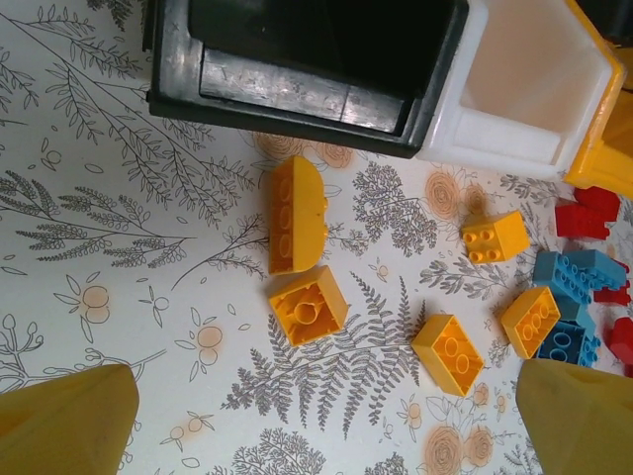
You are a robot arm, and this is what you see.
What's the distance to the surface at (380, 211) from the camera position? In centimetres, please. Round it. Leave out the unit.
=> 28
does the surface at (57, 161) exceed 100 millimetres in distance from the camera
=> yes
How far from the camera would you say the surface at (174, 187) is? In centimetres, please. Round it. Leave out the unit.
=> 20
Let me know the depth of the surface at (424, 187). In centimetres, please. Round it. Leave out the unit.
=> 30
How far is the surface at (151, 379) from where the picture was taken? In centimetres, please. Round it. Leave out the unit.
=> 19
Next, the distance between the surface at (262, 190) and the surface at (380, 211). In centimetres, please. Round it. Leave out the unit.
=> 9
